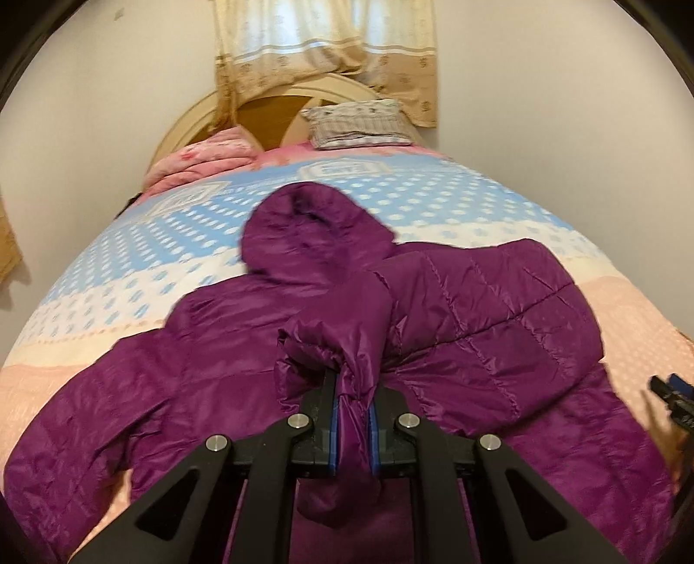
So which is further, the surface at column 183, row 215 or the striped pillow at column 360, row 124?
striped pillow at column 360, row 124

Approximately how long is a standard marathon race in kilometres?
A standard marathon is approximately 42.2 kilometres long.

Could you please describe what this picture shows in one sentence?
A black gripper is grasping part of a purple quilted garment spread out on a bed with a blue, white and peach cover, with a pillow, folded pink bedding and a patterned curtain in the background.

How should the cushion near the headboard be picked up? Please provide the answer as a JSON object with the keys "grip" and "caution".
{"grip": "Pinch one edge or corner gently but firmly and lift slowly", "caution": "Avoid pulling hard on the fabric or its seams"}

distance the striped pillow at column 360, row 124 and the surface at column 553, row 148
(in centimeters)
116.2

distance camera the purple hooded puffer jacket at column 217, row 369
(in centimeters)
22.1

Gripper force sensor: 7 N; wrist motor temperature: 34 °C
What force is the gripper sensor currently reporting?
The gripper sensor is reporting a force of 7 N.

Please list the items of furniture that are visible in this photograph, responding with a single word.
Bed

